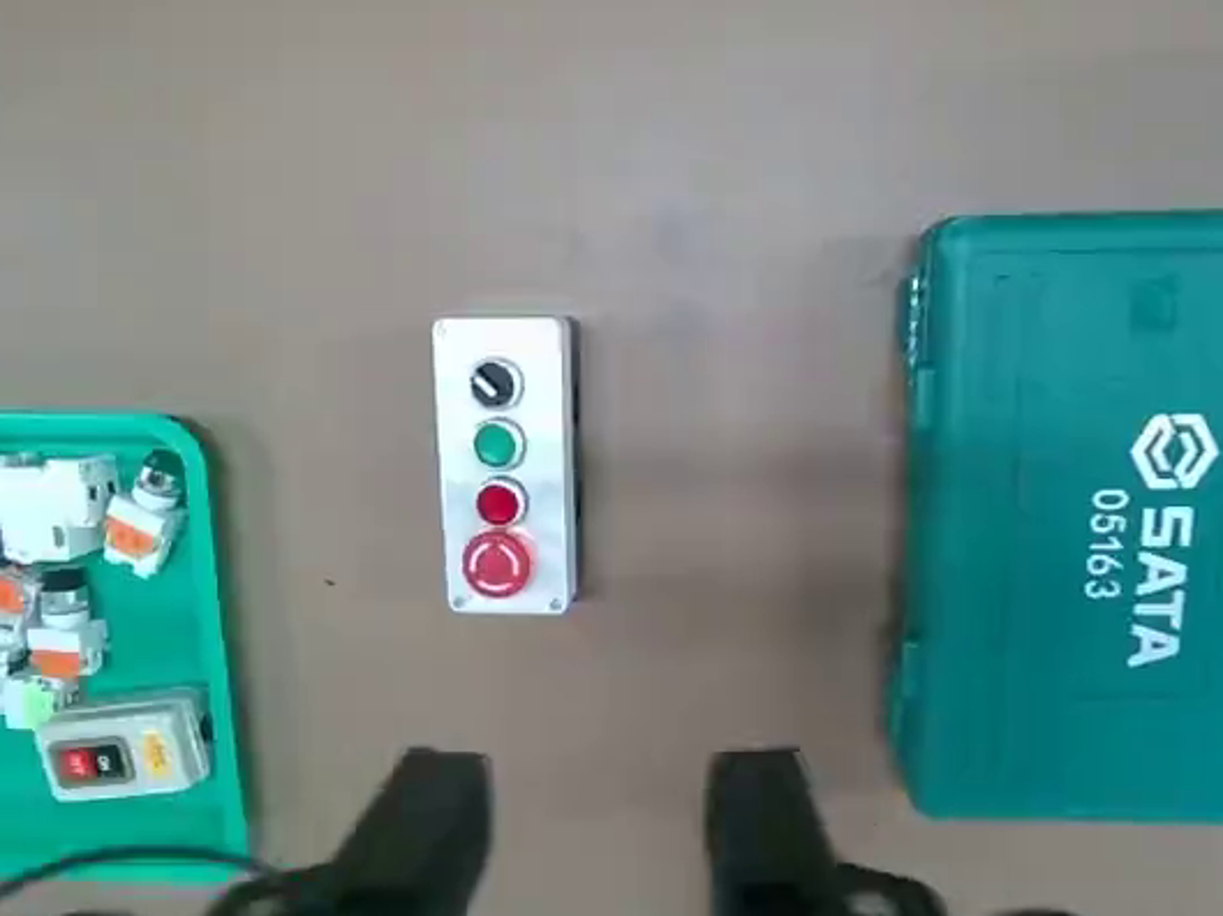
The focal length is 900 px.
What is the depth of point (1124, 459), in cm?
47.4
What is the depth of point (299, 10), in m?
0.52
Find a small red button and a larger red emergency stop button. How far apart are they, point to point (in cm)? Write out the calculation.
Small red button: at (500, 498), depth: about 50.0 cm
Larger red emergency stop button: at (495, 560), depth: about 50.3 cm
Difference across the image: about 3.5 cm
Depth difference = 50.3 - 50.0 = 0.3 cm
Distance = sqrt(difference across the image^2 + depth difference^2) = sqrt(3.5^2 + 0.3^2) = 3.5 cm
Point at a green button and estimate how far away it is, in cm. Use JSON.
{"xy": [495, 445], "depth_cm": 49.4}
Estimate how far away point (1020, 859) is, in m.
0.61
